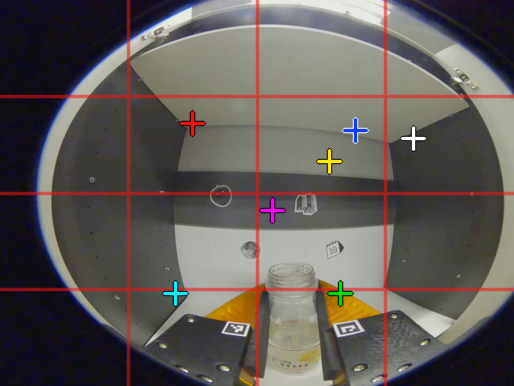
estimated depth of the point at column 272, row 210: 325mm
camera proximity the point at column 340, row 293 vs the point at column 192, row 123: The point at column 340, row 293
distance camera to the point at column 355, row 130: 307mm
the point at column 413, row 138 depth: 239mm
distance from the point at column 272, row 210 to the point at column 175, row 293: 295mm
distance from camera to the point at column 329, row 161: 330mm
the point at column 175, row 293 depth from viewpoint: 273mm
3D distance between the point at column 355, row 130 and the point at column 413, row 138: 141mm
